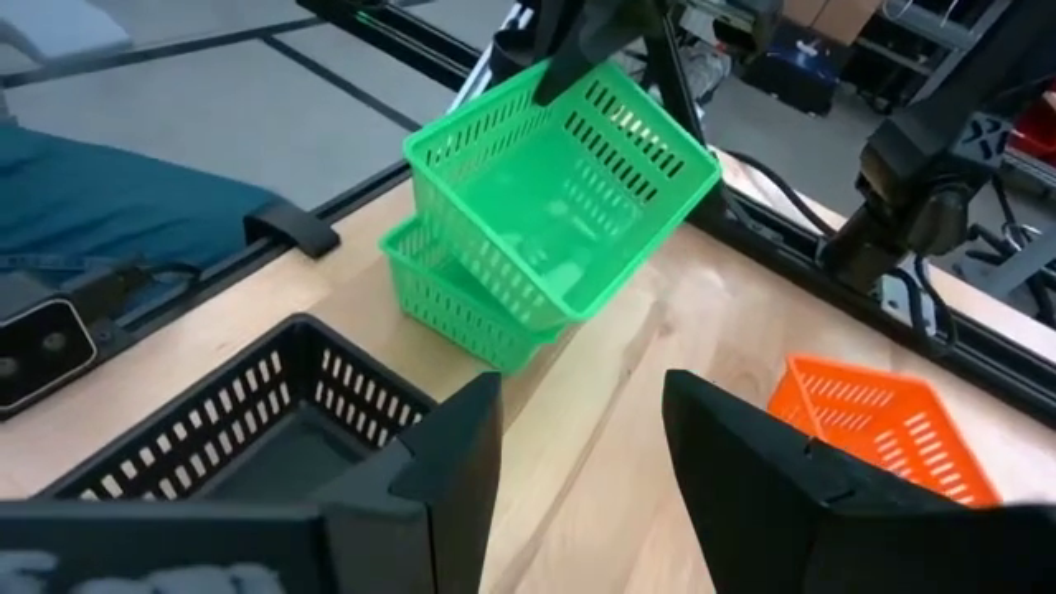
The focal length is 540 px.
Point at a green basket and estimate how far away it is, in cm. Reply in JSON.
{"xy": [449, 302], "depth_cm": 29.9}
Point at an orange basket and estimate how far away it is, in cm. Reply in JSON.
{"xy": [867, 410], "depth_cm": 35.8}
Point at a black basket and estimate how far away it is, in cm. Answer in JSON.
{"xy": [258, 477], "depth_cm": 24.9}
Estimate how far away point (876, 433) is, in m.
0.365
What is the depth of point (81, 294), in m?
0.239
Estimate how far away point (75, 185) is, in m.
0.539
